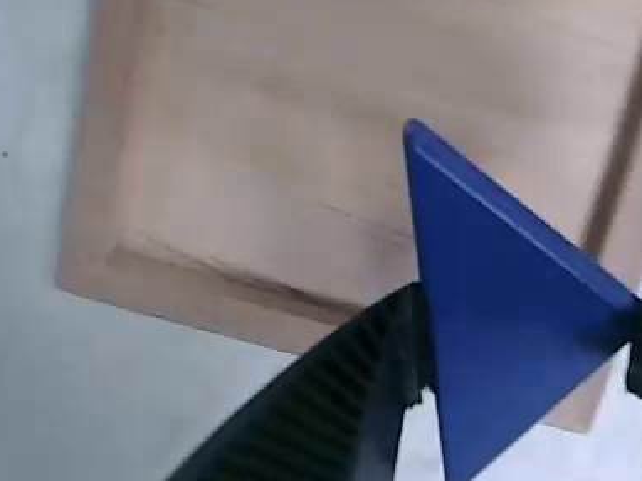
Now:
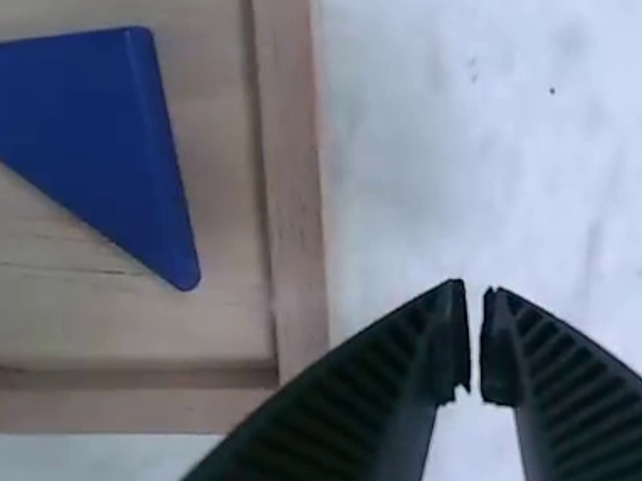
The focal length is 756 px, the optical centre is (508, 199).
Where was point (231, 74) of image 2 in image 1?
[604, 119]
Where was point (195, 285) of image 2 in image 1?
hidden
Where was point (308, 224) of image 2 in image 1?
[620, 257]
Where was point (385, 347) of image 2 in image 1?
on the gripper
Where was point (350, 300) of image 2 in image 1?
hidden
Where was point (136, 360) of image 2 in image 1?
hidden
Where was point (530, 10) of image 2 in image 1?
out of view
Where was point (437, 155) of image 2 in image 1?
out of view
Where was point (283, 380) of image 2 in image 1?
hidden
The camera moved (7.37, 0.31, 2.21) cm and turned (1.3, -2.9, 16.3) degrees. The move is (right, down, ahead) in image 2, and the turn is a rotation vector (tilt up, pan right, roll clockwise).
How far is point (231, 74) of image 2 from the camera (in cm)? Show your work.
Same point in image 1: (604, 119)
Lens distortion: small
Corrected for the turn = (604, 119) rotated by (-1.3, 2.9, -16.3) degrees = (618, 106)
Parallax in x = 618 - 231 = 387 px
Pixels from centre = 618 - 508 = 110 px
Depth = (focal length * move right - pixels from centre * move ahead) / parallax = (756 * 7.37 - 110 * 2.21) / 387 = (5571.72 - 243.1) / 387 = 5328.62 / 387 = 13.8 cm
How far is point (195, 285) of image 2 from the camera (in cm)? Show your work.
Same point in image 1: hidden, so can't triangulate
Depth by eye ≈ 14.5 cm
